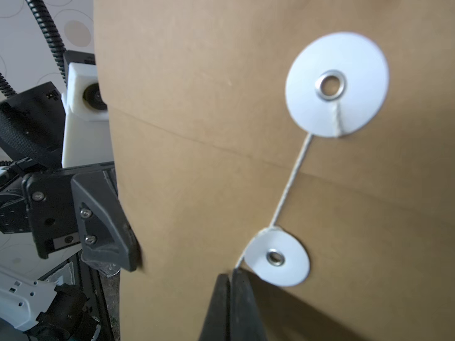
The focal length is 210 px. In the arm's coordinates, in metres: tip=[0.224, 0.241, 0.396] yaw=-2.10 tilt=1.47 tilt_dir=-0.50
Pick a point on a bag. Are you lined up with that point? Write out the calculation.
Bag: at (193, 140)
Spot straight below the gripper: (233, 283)
Offset right in the image: about -0.002 m
Offset up in the image: about 0.017 m
Image right, in the arm's axes = (cos(yaw), sin(yaw)) = (cos(-2.10), sin(-2.10)) = (-0.505, -0.863)
Image up, in the arm's axes = (-sin(yaw), cos(yaw)) = (0.863, -0.505)
Move = offset right * image right + offset up * image up = -0.002 * (-0.505, -0.863) + 0.017 * (0.863, -0.505) = (0.016, -0.007) m
New position = tip + move = (0.224, 0.241) + (0.016, -0.007) = (0.240, 0.234) m
Distance to move = sqrt(0.016^2 + (-0.007)^2) = 0.017 m
Lined up (within 0.02 m)? 0.017 < 0.02, so yes
